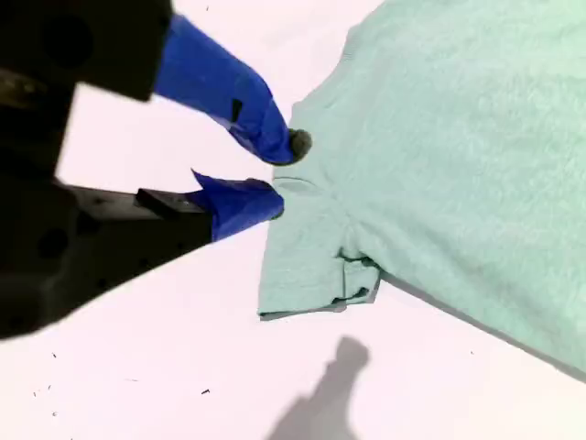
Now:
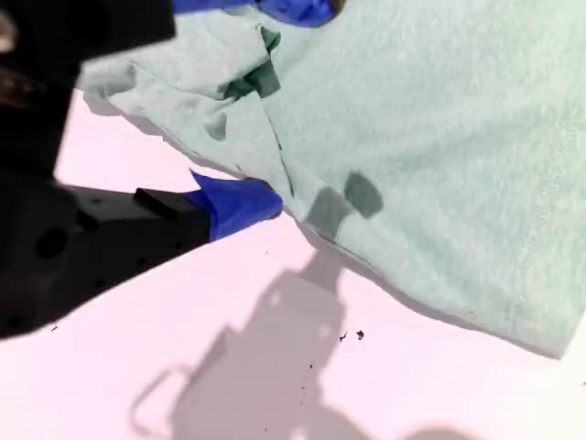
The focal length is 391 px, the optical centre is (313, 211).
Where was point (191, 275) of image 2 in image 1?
[376, 353]
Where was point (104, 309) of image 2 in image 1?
[267, 374]
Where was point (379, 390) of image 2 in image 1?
out of view
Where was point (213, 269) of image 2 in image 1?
[405, 350]
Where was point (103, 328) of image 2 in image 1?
[265, 397]
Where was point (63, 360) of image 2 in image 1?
[216, 426]
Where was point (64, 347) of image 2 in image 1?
[218, 411]
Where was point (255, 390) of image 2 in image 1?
out of view
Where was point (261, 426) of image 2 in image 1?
out of view
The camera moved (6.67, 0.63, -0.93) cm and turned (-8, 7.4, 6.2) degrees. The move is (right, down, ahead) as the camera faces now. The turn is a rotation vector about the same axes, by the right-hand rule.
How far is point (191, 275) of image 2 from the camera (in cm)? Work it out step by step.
Match in image 1: (376, 353)
Lens distortion: too large to triangulate
Depth ~ 18.5 cm
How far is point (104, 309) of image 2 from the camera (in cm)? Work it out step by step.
Match in image 1: (267, 374)
Lens distortion: too large to triangulate
Depth ~ 20.1 cm
